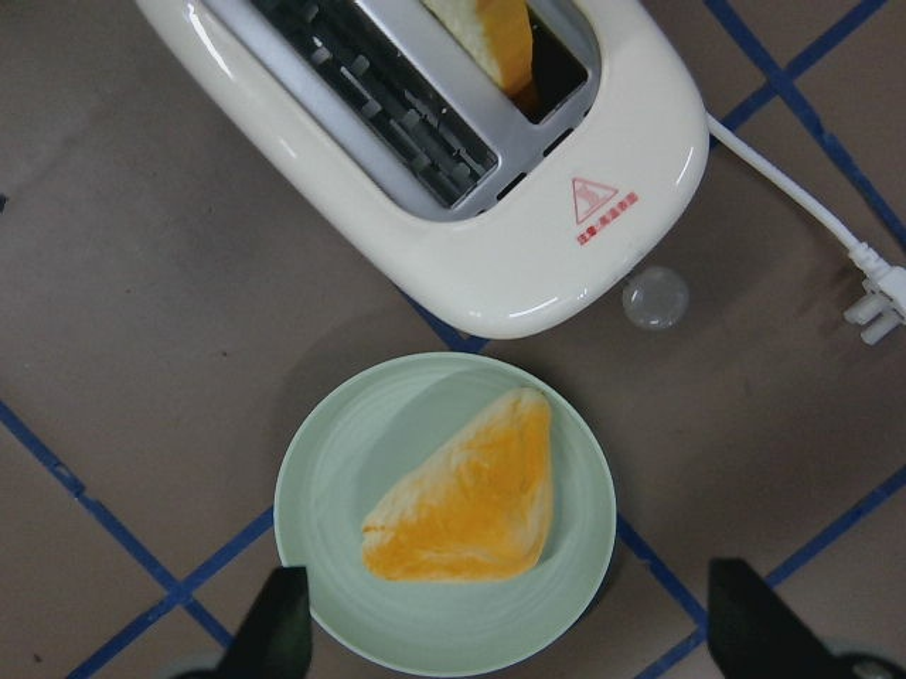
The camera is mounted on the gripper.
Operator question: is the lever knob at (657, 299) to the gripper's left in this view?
Nope.

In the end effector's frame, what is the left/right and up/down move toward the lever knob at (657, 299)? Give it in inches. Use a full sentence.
In the gripper's frame, pointing the fingers straight at the lever knob at (657, 299) calls for a shift of 4.1in right and 2.4in up.

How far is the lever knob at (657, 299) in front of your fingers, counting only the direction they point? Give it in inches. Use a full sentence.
Counting only the direction the gripper points, the lever knob at (657, 299) is ahead of the jaw tips by 9.0in.

